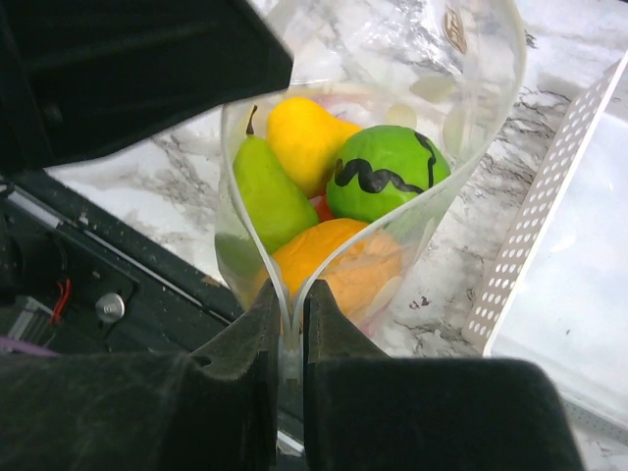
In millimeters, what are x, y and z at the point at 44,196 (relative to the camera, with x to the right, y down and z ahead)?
(-293, -45, 408)

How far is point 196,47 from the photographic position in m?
0.103

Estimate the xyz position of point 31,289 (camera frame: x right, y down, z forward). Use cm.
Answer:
(-27.3, 4.9, 36.3)

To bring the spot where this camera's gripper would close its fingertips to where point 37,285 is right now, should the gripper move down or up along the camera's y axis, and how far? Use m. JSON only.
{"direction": "down", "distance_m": 0.025}

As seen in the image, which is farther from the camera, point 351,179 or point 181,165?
point 181,165

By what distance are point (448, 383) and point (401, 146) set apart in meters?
0.205

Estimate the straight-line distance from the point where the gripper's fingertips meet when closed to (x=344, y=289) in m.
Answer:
0.037

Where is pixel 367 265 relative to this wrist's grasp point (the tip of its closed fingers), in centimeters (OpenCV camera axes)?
(3.0, -0.6, 3.9)

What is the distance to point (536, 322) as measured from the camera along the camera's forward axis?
0.378m

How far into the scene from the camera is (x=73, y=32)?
85mm

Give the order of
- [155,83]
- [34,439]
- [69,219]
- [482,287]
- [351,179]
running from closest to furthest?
[34,439] < [155,83] < [351,179] < [482,287] < [69,219]

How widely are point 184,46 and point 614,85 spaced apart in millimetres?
348

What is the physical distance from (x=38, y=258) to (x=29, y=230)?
5.2cm

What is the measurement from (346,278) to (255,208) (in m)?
0.072

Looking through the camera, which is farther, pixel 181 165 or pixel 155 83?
pixel 181 165

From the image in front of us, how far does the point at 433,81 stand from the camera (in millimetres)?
393

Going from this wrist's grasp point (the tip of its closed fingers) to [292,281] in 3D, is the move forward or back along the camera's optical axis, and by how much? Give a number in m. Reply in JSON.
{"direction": "forward", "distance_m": 0.029}

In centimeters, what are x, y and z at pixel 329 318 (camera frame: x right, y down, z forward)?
(0.3, 2.1, 10.2)

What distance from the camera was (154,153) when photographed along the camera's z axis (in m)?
0.404

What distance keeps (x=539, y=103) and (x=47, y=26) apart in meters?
0.429

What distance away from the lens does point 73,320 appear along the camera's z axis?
0.397 meters

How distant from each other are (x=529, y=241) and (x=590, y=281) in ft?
0.381

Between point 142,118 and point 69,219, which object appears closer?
point 142,118

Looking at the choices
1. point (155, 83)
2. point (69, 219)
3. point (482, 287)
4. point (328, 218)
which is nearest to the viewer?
point (155, 83)

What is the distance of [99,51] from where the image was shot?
3.53 inches

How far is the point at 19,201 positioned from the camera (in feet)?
1.338

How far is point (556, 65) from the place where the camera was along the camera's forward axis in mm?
390
